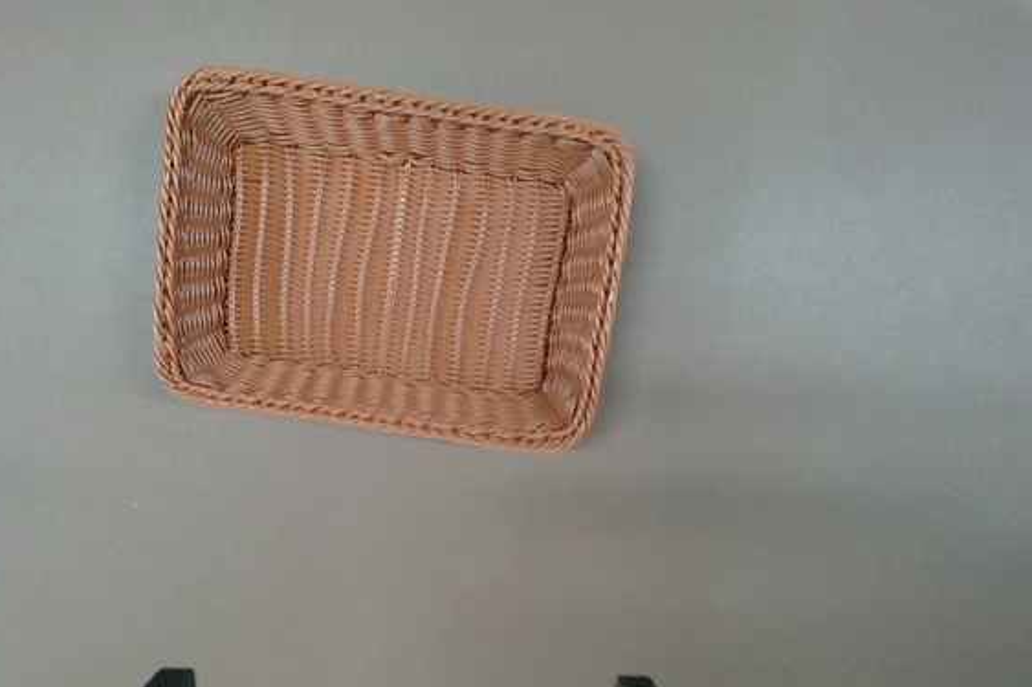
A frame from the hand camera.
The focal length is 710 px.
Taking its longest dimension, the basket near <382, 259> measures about 13.8 in.
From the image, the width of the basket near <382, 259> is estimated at 9.7 in.
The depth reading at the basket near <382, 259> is 23.2 in.
